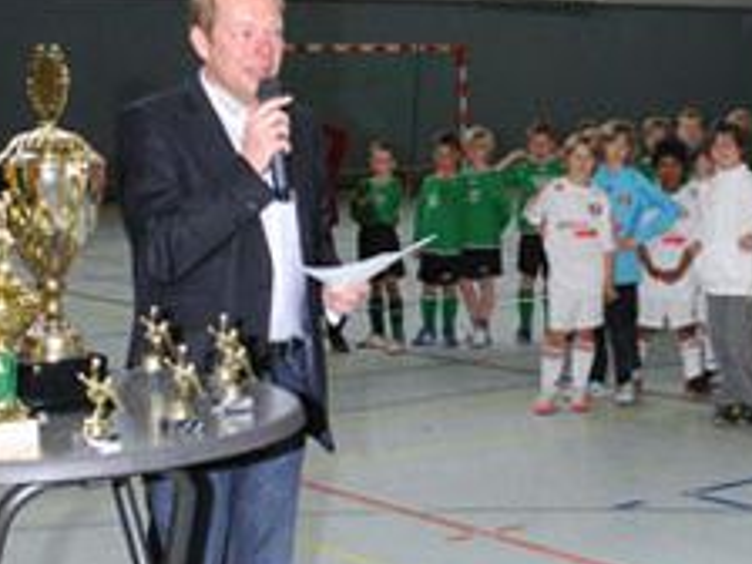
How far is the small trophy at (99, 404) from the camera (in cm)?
332.2
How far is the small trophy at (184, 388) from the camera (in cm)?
352.9
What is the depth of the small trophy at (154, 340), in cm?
386.3
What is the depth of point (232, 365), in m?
3.59
